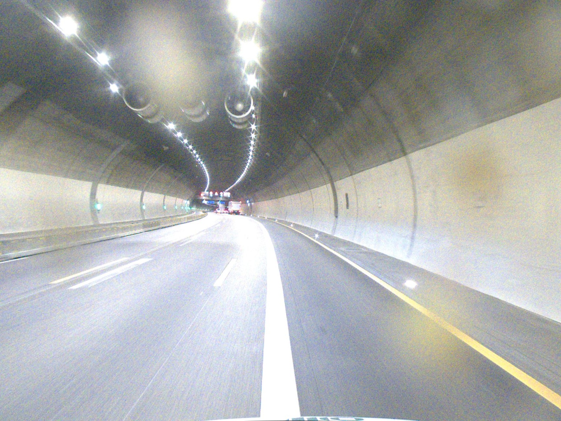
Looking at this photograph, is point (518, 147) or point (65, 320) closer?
point (65, 320)

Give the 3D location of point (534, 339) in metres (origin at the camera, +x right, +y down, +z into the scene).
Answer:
(2.88, 1.39, 6.39)

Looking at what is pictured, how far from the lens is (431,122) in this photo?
13227 millimetres

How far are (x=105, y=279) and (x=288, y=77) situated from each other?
44.7 feet

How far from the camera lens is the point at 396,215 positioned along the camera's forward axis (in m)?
19.0

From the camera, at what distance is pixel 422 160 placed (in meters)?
15.1

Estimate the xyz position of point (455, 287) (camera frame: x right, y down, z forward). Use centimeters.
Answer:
(330, 137, 1062)

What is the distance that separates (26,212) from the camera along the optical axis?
2994cm

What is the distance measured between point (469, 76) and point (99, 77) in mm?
20896

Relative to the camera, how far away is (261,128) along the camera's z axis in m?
42.8

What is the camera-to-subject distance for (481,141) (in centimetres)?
1091

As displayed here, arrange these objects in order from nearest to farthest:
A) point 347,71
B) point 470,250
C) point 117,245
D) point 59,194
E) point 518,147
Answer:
point 518,147 < point 470,250 < point 347,71 < point 117,245 < point 59,194

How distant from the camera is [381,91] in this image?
15393mm

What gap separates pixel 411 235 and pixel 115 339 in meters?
11.8

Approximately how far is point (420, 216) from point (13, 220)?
2111 cm

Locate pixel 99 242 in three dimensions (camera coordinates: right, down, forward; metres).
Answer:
(-7.80, 1.31, 24.50)

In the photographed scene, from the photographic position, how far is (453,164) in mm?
12857

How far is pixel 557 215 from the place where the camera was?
837cm

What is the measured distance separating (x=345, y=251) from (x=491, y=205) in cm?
861

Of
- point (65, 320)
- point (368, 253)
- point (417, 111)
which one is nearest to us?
point (65, 320)

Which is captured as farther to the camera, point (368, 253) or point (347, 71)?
point (368, 253)

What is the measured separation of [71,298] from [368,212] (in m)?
16.1

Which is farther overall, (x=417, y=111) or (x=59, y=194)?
(x=59, y=194)
